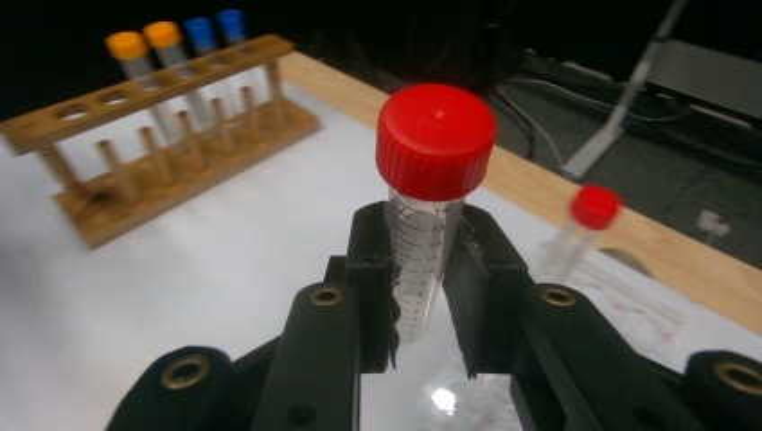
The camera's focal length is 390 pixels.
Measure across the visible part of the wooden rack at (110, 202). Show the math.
Physical size ≈ 22.4 cm
Edge pixels: (59, 181), (293, 103)
Size in the image = √((293 - 59)² + (181 - 103)²) = 247 px
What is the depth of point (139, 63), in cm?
29.6
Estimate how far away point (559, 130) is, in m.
1.54
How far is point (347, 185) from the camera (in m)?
0.37
